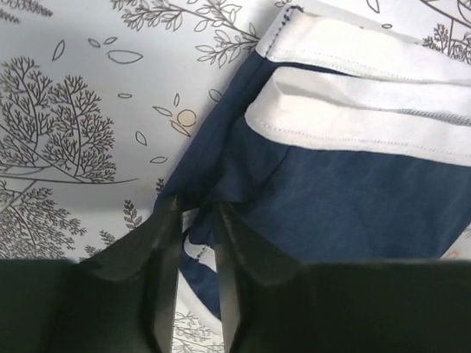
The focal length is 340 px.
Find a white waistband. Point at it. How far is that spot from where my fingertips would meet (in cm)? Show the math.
Where the fingertips would meet: at (196, 204), depth ~ 14.9 cm
White waistband: at (309, 109), depth ~ 11.7 cm
Ahead = object depth - fingertip depth = 11.7 - 14.9 = -3.2 cm
Right of the fingertips ~ 3.9 cm
Down from the fingertips ~ -3.6 cm
Straight-line distance = sqrt(ahead**2 + right**2 + down**2) = sqrt((-3.2)**2 + 3.9**2 + (-3.6)**2) = 6.2 cm
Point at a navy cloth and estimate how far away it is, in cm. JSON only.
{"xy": [323, 205], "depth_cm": 15.6}
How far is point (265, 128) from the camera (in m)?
0.12
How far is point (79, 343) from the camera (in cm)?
3.2
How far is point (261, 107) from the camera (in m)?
0.12
